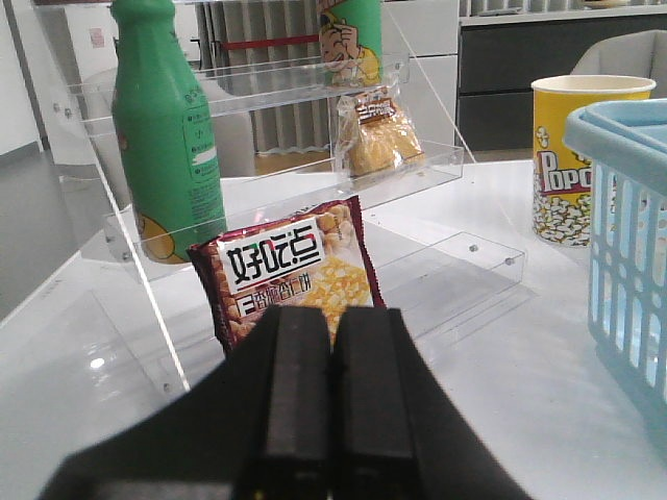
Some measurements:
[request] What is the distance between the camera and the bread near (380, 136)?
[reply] 487 millimeters, roughly.
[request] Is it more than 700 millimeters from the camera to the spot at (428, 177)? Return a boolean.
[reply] false
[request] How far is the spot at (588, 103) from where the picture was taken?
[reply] It's roughly 513 millimeters from the lens.
